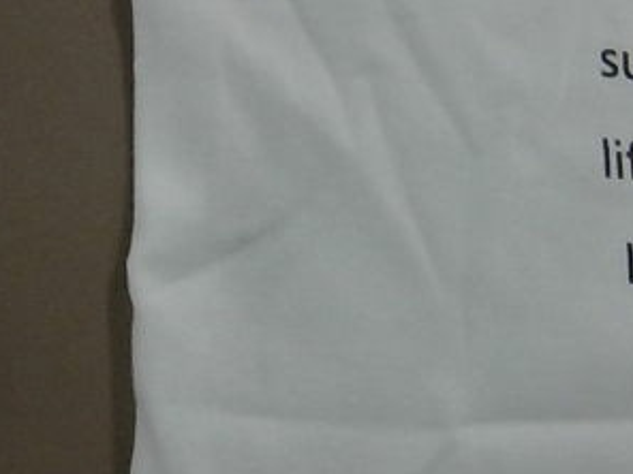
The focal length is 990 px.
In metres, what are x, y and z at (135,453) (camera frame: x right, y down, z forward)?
(-0.033, 0.039, 0.180)

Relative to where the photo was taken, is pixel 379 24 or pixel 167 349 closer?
pixel 167 349

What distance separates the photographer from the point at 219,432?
18.4 cm

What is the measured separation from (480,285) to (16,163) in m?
0.095

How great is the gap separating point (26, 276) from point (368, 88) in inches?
3.06

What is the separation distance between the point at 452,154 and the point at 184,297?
6.4cm

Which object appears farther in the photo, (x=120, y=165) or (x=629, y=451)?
(x=629, y=451)

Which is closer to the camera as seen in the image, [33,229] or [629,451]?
[33,229]

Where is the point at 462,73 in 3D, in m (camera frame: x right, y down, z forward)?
(0.031, -0.035, 0.211)

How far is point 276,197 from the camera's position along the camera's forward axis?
0.635 ft

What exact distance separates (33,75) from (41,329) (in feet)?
0.155

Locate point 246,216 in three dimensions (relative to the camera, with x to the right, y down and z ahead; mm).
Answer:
(-13, -4, 191)

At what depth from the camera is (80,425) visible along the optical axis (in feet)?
0.584

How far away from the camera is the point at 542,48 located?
218 millimetres

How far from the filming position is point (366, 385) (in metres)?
0.195

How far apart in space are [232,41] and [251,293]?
0.163 feet

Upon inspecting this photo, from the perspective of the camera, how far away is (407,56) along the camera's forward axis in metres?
0.207

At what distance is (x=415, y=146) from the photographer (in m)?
0.206

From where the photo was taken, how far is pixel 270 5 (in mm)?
197

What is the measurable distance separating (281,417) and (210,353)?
18 mm

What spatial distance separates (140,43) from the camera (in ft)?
0.616
